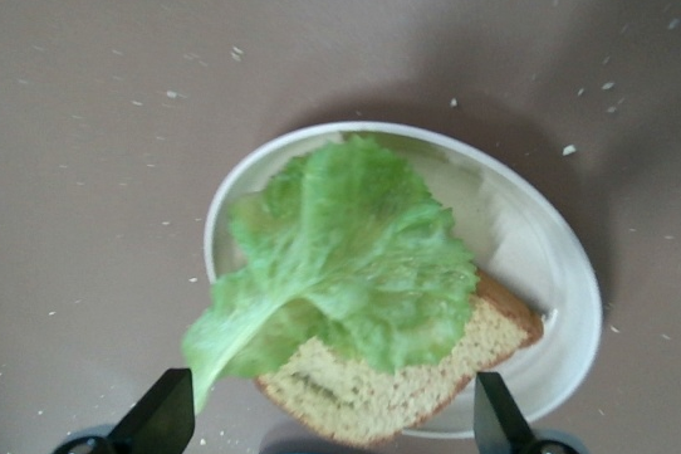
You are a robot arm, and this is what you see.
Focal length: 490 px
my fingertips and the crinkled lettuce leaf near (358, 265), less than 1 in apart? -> no
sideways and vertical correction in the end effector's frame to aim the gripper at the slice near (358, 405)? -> The sideways and vertical offset from the gripper's axis to the slice near (358, 405) is 0.005 m right and 0.060 m down.
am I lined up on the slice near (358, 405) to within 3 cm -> no
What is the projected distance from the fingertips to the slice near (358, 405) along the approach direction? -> The slice near (358, 405) is 0.094 m ahead.
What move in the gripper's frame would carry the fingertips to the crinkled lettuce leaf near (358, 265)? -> You'd move 0.006 m right, 0.036 m up and 0.019 m forward.
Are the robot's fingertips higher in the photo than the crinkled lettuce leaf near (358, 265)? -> No.
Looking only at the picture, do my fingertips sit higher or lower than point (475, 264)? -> In the picture, the fingertips appear lower than point (475, 264).
